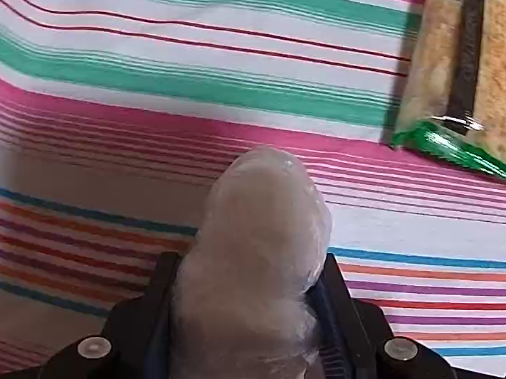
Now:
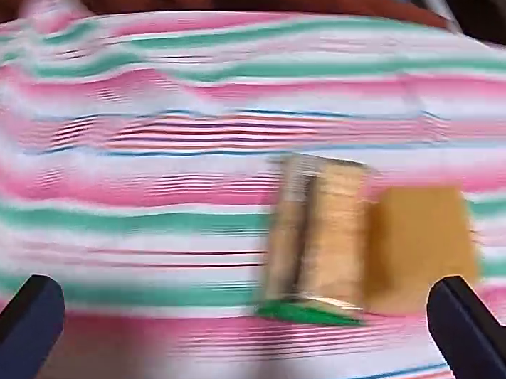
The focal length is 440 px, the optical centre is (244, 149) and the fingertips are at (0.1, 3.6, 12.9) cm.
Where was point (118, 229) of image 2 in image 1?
out of view
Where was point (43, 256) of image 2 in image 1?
[89, 27]
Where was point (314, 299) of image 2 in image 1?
[479, 132]
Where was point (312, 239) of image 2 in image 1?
[476, 52]
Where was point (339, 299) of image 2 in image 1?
out of view
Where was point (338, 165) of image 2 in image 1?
out of view
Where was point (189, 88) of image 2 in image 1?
out of view
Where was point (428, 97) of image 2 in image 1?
out of view
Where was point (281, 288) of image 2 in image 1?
[436, 107]
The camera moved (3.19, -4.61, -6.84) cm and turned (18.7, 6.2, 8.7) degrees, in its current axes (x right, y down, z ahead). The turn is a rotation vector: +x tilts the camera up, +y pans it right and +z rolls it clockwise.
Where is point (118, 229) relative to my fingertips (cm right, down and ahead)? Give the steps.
Same point in image 1: out of view, so can't triangulate
Depth: about 24.5 cm
Right of the camera: about -7.3 cm
Down from the camera: about 4.6 cm
Offset = (right, down, depth) - fingertips = (-7.3, 4.6, 24.5) - (0.1, 3.6, 12.9) = (-7.4, 1.0, 11.6) cm
Between the fingers? no
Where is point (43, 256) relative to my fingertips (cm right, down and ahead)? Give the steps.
Same point in image 1: (89, 27)
Lens distortion: too large to triangulate
Depth: about 22.9 cm
Right of the camera: about -11.6 cm
Down from the camera: about 6.2 cm
Offset = (right, down, depth) - fingertips = (-11.6, 6.2, 22.9) - (0.1, 3.6, 12.9) = (-11.7, 2.6, 10.0) cm
Between the fingers? no
